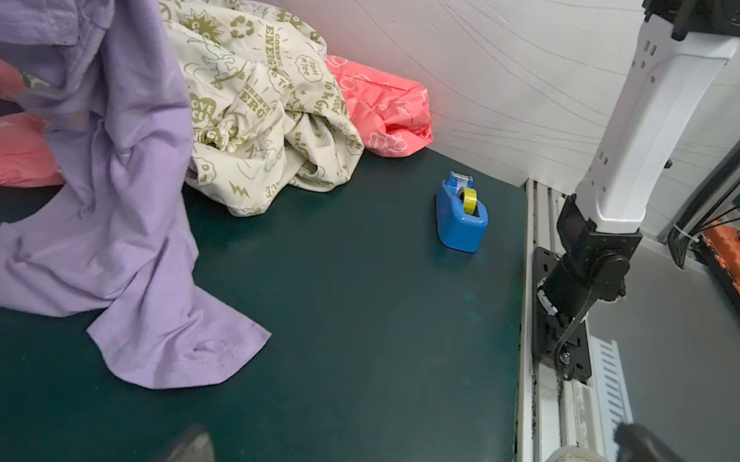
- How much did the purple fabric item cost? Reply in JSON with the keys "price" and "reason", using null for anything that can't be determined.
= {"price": null, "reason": "The photo shows no price, so the cost can't be told."}
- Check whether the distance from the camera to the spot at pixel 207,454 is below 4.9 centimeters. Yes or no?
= no
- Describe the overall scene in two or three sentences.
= Several crumpled pieces of fabric lie on a dark green surface, toward the left and back, and a small dispenser stands by itself nearby. On the right, a white and black robotic arm is mounted beside the edge of the surface. A pale wall or sheet with thin lines on it forms the background.
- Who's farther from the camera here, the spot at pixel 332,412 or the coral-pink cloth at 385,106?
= coral-pink cloth at 385,106
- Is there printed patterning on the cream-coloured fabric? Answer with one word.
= Yes
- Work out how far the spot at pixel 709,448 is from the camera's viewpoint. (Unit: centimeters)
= 44.2
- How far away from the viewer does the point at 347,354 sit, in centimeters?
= 41.8
